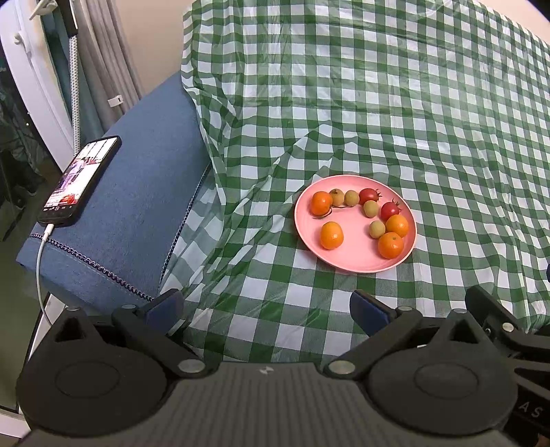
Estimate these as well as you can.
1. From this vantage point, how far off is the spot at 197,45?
around 46.7 centimeters
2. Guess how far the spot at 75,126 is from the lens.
around 52.6 centimeters
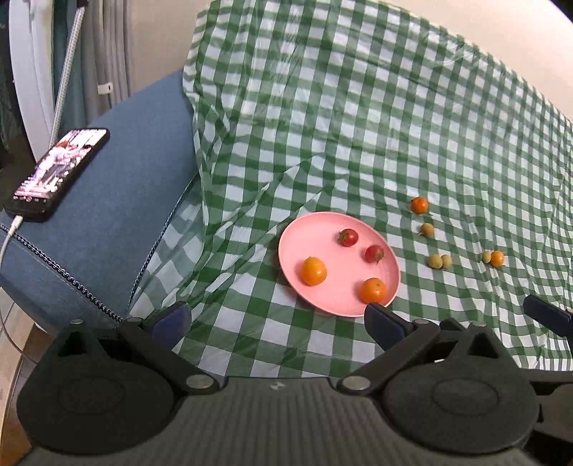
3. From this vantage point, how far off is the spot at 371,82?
around 54.6 centimeters
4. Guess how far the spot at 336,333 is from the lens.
around 33.4 centimeters
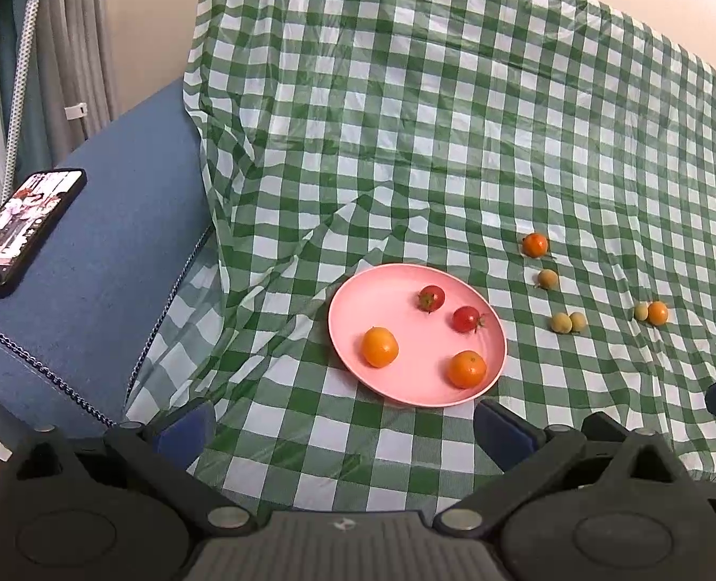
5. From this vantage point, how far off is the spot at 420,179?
around 63.6 centimeters
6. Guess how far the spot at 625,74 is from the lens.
around 57.1 centimeters
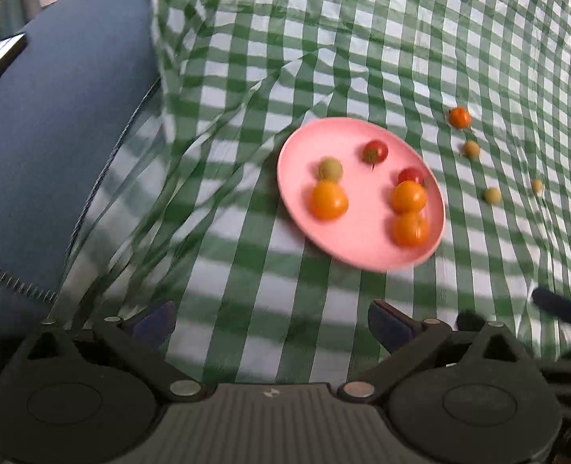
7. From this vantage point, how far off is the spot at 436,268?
around 29.3 centimeters
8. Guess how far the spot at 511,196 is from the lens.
around 37.9 centimeters
